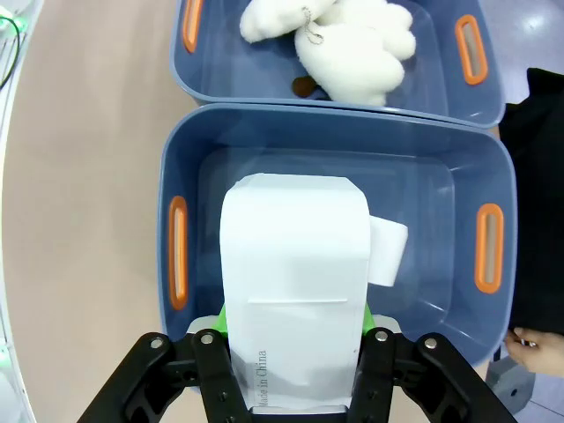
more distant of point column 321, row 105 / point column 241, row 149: point column 241, row 149
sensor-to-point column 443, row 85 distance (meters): 0.312
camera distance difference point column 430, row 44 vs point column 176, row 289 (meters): 0.085
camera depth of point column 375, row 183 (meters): 0.309
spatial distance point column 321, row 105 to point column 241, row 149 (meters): 0.109
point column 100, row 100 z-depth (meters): 0.293
